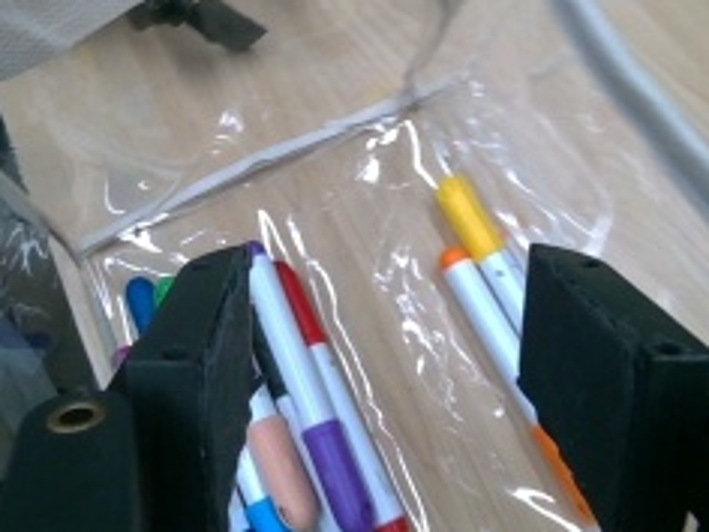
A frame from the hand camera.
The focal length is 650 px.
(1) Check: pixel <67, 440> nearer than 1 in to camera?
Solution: Nope.
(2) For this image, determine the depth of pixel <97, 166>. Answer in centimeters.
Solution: Roughly 34.2 cm.
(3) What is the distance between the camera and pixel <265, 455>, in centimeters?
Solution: Roughly 27.2 cm.
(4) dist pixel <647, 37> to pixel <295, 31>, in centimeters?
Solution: Roughly 19.8 cm.
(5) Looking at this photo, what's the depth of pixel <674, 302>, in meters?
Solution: Roughly 0.314 m.
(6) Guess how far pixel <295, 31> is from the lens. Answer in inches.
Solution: Roughly 14.6 in.
